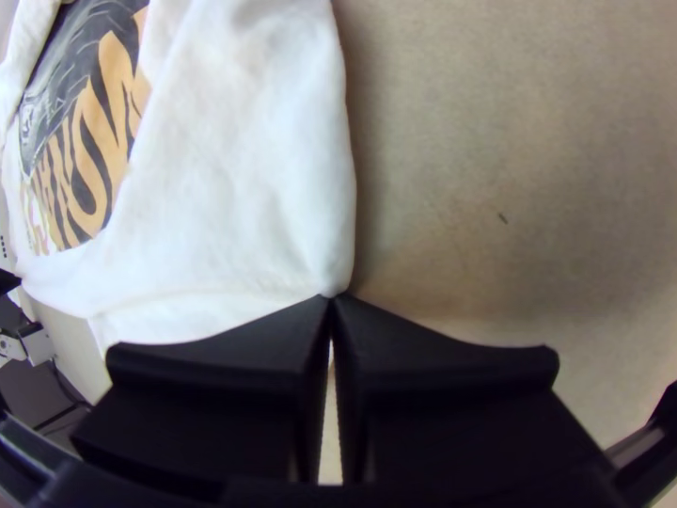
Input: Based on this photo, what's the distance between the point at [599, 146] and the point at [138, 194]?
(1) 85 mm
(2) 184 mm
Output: (2)
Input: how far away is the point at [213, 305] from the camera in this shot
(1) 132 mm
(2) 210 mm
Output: (1)
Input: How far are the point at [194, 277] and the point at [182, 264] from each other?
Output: 8 mm
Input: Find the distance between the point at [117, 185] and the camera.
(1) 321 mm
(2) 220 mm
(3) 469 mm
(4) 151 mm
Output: (4)
